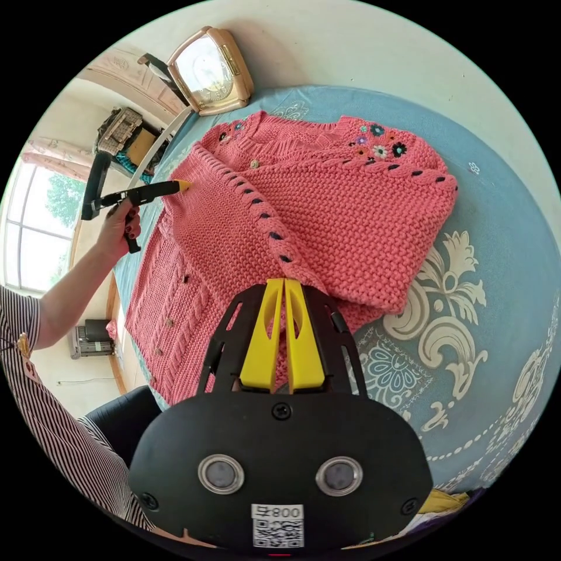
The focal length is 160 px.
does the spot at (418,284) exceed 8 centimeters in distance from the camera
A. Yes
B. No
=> A
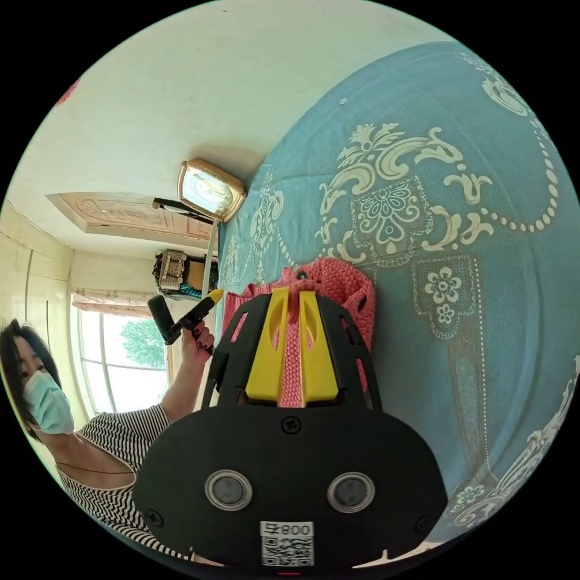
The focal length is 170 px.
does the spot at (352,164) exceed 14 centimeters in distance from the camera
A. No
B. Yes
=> B
